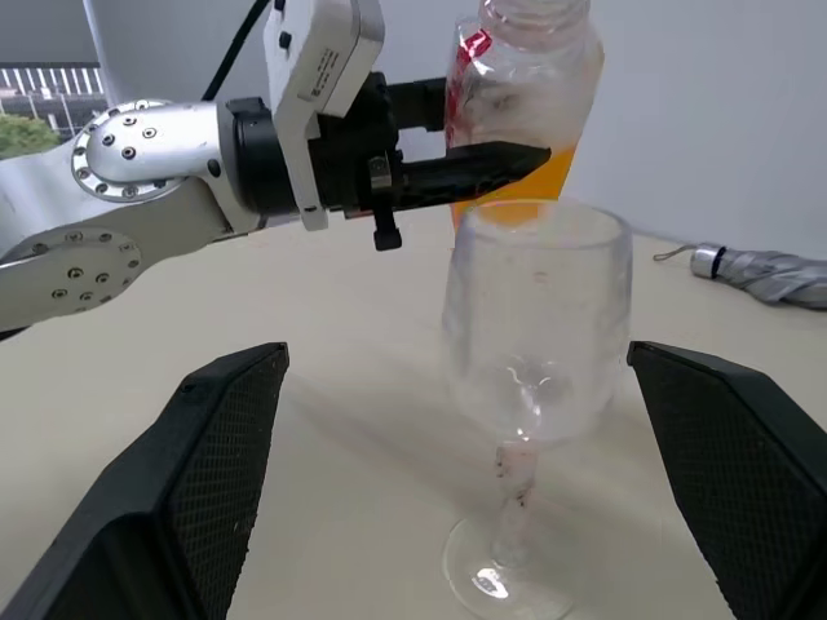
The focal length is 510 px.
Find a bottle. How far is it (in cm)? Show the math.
Position in the image: (523, 91)
Endpoints: (446, 113), (588, 113)
Size in the image = 588 - 446 = 142 px
Actual size ≈ 5.9 cm
Depth = focal length · actual size / size in the image = 510 · 5.9 / 142 = 21.2 cm
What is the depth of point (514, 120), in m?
0.21
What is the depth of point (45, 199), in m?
0.20
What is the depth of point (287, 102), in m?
0.17
